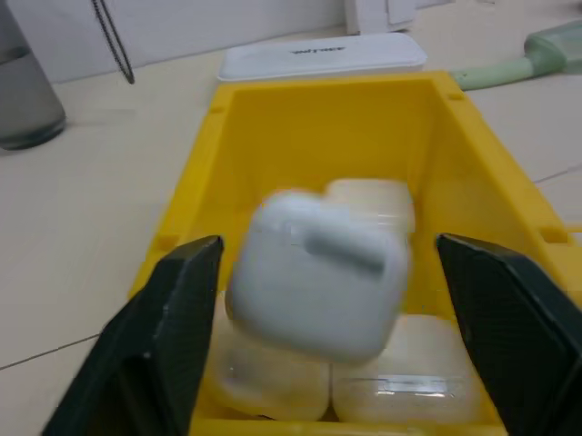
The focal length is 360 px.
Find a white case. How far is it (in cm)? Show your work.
Location: (318, 272)
Endpoints: (241, 250), (398, 307)
Size in the image = √((398 − 241)² + (307 − 250)²) = 167 px
Physical size ≈ 4.4 cm
Distance = focal length × physical size / size in the image = 360 × 4.4 / 167 = 9.5 cm
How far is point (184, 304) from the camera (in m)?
0.068
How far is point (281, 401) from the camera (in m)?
0.121
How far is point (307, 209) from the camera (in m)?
0.095
